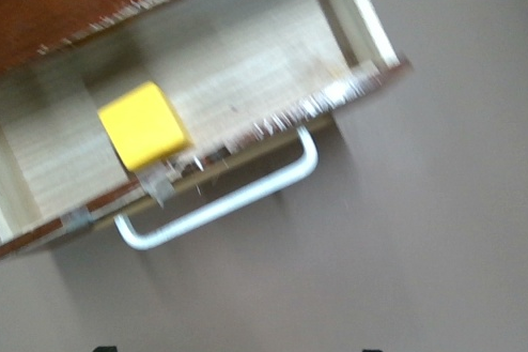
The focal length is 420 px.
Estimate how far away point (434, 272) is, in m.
0.47
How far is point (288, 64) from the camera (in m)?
0.35
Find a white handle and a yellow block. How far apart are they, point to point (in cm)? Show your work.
White handle: pixel (291, 174), depth ≈ 32.2 cm
Yellow block: pixel (143, 126), depth ≈ 30.2 cm
Difference in the image plane ≈ 11.4 cm
Depth difference = 32.2 - 30.2 = 2.0 cm
Distance = √(difference in the image plane² + depth difference²) = √(11.4² + 2.0²) = 11.6 cm
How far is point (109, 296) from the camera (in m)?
0.47
